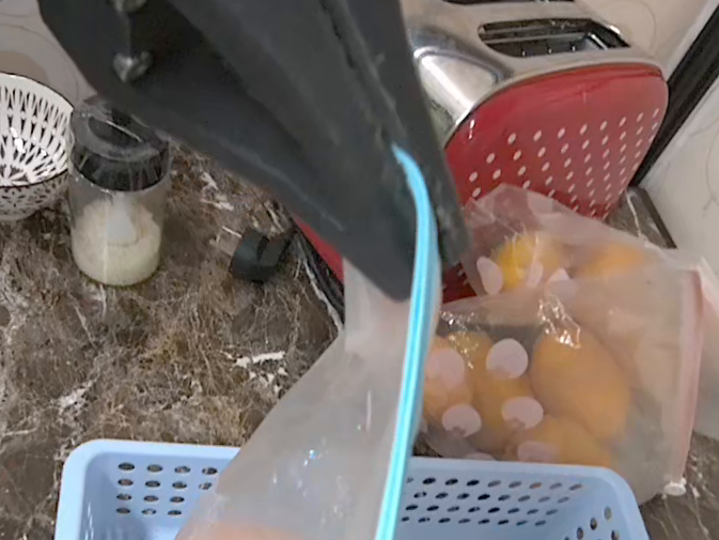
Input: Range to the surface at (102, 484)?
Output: About 0.365 m
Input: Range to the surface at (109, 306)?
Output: About 0.514 m
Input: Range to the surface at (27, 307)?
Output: About 0.492 m
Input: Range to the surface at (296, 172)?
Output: About 0.133 m
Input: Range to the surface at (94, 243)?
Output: About 0.502 m
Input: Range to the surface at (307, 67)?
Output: About 0.108 m
